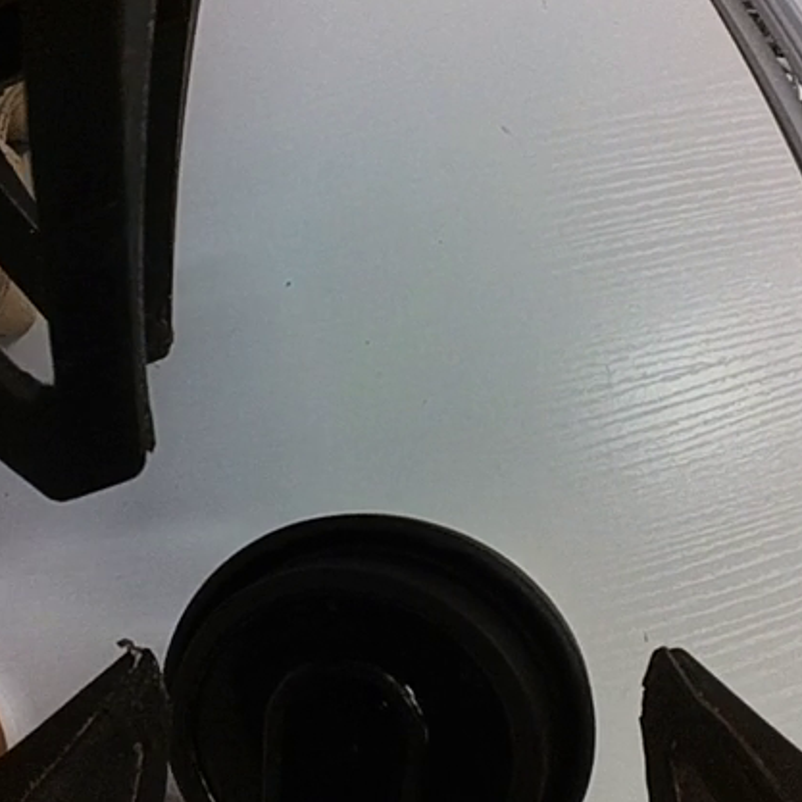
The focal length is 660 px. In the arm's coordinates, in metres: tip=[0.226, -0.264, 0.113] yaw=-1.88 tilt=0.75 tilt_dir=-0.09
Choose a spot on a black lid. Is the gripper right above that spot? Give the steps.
Black lid: at (381, 672)
Going straight down, the gripper lands at: (420, 679)
Offset right in the picture ~ -0.007 m
Offset up in the picture ~ 0.001 m
Picture right, in the arm's axes = (cos(yaw), sin(yaw)) = (cos(-1.88), sin(-1.88)) = (-0.304, -0.953)
Picture up, in the arm's axes = (-sin(yaw), cos(yaw)) = (0.953, -0.304)
Move = offset right * picture right + offset up * picture up = -0.007 * (-0.304, -0.953) + 0.001 * (0.953, -0.304) = (0.003, 0.006) m
Goal = tip + move = (0.226, -0.264) + (0.003, 0.006) = (0.229, -0.258) m
Length of the move = sqrt(0.003**2 + 0.006**2) = 0.007 m
Lined up (within 0.02 m)? 0.007 < 0.02, so yes
